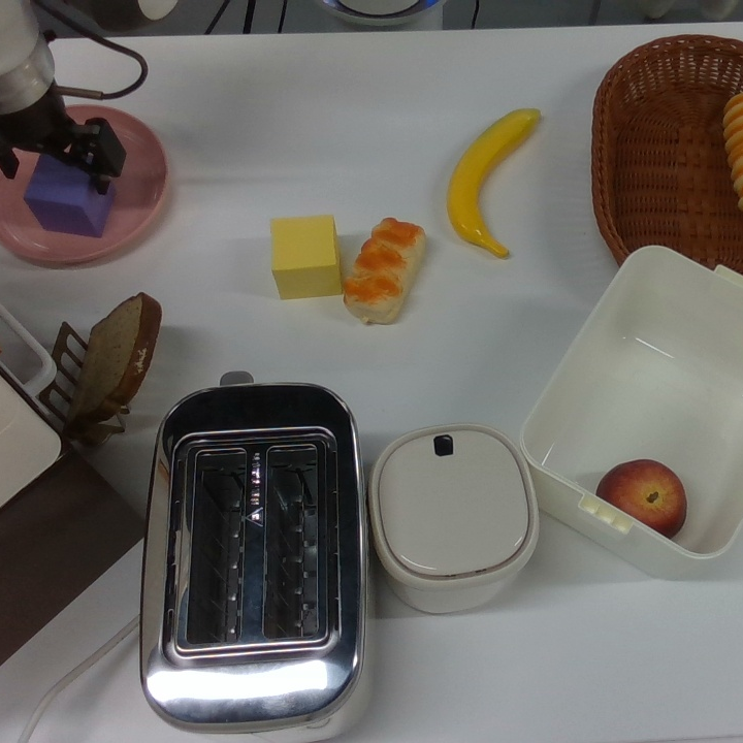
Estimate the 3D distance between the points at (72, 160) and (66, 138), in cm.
2.9
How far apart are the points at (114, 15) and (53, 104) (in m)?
0.148
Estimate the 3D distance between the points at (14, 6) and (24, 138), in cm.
14.4
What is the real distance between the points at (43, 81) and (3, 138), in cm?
7.8
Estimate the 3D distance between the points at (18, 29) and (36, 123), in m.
0.104
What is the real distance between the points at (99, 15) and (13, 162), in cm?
29.7
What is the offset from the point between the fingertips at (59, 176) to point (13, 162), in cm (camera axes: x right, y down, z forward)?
-4.2, -1.3, -0.9
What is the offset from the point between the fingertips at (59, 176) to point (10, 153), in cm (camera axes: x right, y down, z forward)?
-4.0, -1.9, -1.9
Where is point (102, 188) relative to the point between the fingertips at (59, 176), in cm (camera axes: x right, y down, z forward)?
4.8, 1.4, -1.1
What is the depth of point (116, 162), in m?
0.886
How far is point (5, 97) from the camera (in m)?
0.742
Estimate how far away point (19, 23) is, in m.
0.705
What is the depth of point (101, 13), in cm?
68.6
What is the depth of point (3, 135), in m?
0.798
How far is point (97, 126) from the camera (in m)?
0.842
